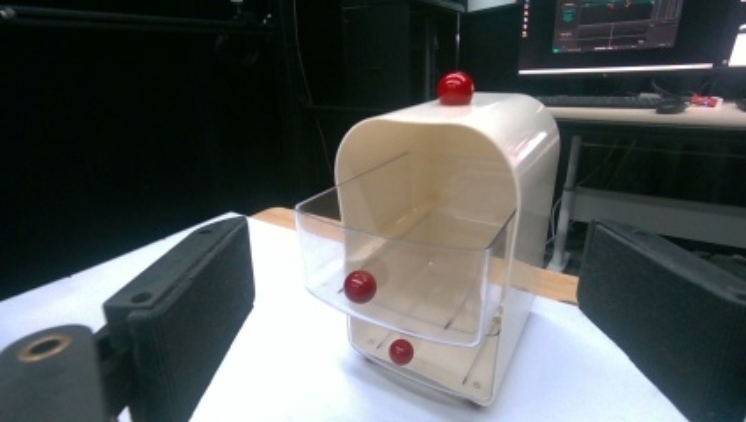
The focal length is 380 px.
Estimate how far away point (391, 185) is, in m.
0.332
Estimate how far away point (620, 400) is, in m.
0.289
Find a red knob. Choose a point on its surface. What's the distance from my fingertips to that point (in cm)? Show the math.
Where the fingertips would meet: at (404, 233), depth ≈ 11.2 cm
Red knob: at (359, 285), depth ≈ 19.6 cm
Forward = object depth − fingertip depth = 19.6 − 11.2 = 8.4 cm
Right of the fingertips ≈ -1.6 cm
Down from the fingertips ≈ 3.2 cm
Straight-line distance = √(forward² + right² + down²) = √(8.4² + (-1.6)² + 3.2²) = 9.1 cm
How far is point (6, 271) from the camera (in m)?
0.925
